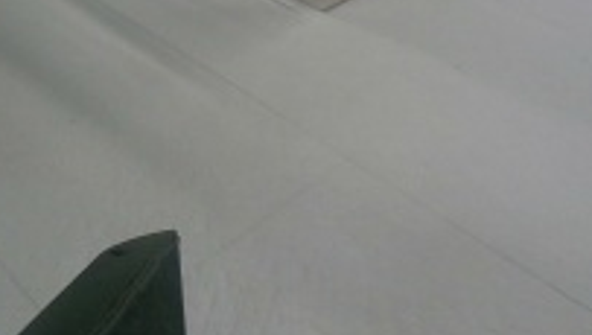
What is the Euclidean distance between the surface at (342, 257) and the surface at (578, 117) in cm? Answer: approx 9.7 cm
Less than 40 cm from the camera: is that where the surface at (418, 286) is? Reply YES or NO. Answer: YES
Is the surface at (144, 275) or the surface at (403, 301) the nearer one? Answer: Should be the surface at (144, 275).
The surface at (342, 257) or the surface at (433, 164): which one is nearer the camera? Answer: The surface at (342, 257), by the look of it.
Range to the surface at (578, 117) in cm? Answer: Approximately 20.1 cm.
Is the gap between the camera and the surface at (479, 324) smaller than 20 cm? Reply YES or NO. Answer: YES
